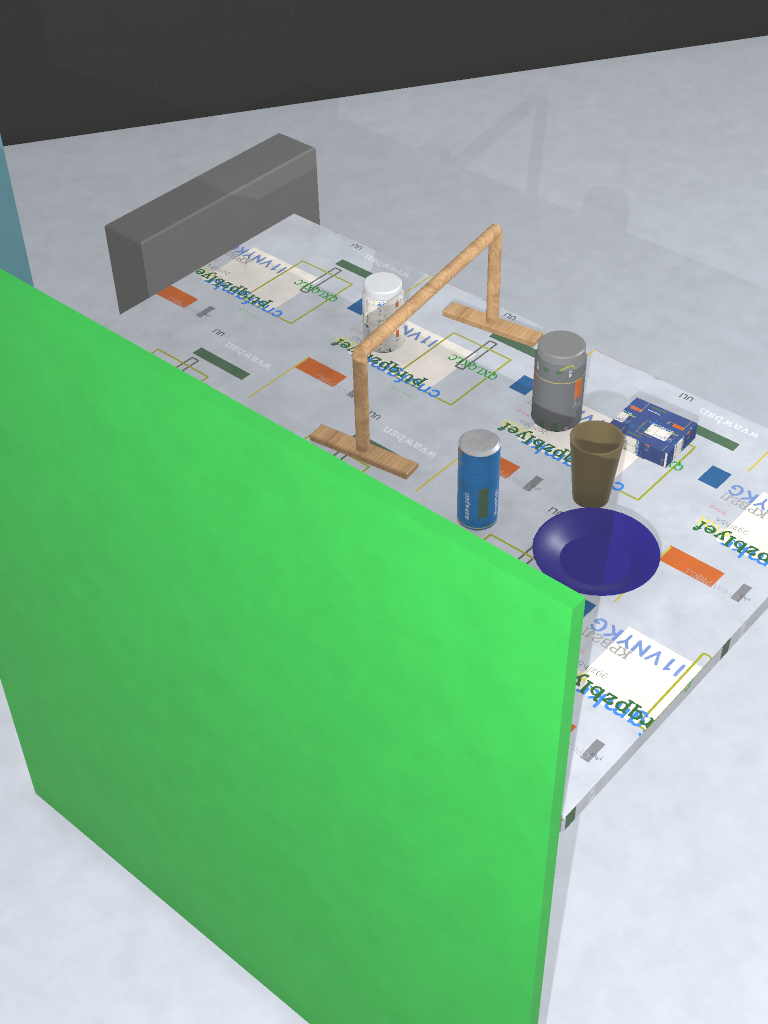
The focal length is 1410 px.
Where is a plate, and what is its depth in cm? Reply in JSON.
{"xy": [596, 551], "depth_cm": 179.0}
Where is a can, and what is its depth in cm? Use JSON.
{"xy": [478, 479], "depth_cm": 176.3}
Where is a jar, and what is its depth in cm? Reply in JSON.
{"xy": [381, 306], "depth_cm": 205.6}
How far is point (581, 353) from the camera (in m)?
1.893
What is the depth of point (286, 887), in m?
2.017
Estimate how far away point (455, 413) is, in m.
2.009
